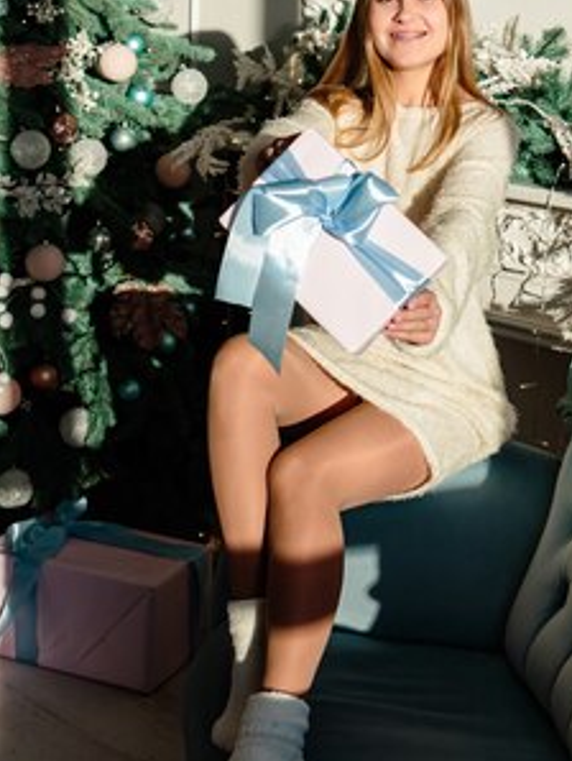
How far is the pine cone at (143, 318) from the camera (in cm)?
368.4
